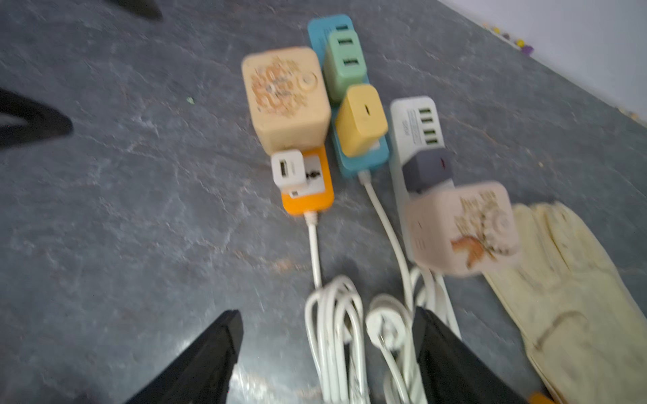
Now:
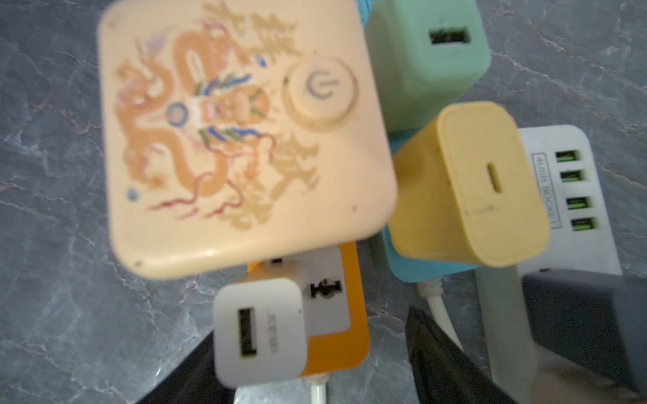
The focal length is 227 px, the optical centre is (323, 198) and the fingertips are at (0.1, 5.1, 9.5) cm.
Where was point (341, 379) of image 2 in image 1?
[324, 230]
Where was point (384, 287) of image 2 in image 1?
[344, 184]
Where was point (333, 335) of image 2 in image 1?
[317, 193]
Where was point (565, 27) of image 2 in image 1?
[439, 46]
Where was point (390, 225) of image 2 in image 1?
[341, 143]
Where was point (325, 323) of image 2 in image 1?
[313, 189]
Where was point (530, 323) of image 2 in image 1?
[405, 184]
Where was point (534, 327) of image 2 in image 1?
[406, 185]
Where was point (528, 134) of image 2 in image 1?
[405, 101]
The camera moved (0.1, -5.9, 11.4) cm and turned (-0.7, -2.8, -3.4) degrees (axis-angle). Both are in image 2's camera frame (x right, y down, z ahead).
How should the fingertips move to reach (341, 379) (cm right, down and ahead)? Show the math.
Same point in image 1: (324, 230)
Lens distortion: small
Corrected for the turn = (324, 230) rotated by (0.7, 2.8, 3.4) degrees = (333, 228)
Shift in y = 228 - 379 = -151 px
Pixels from centre = 228 - 198 = 30 px
Depth = (focal length · move down - pixels from centre · move ahead) / shift = (227 · (-5.9) - 30 · 11.4) / (-151) = (-1339.3 - 342) / (-151) = -1681.3 / (-151) = 11.1 cm
Right of the camera ≈ 0.9 cm
Down from the camera ≈ 8.3 cm
Offset = (right, down, depth) - fingertips = (0.9, 8.3, 11.1) - (0.1, 5.1, 9.5) = (0.8, 3.2, 1.6) cm
Between the fingers? no
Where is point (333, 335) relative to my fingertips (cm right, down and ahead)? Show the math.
Same point in image 1: (317, 193)
Lens distortion: small, but non-square pixels can throw off triangulation
Depth ≈ 9.0 cm
Right of the camera ≈ 0.4 cm
Down from the camera ≈ 5.1 cm
Offset = (right, down, depth) - fingertips = (0.4, 5.1, 9.0) - (0.1, 5.1, 9.5) = (0.3, 0.0, -0.5) cm
Between the fingers? yes
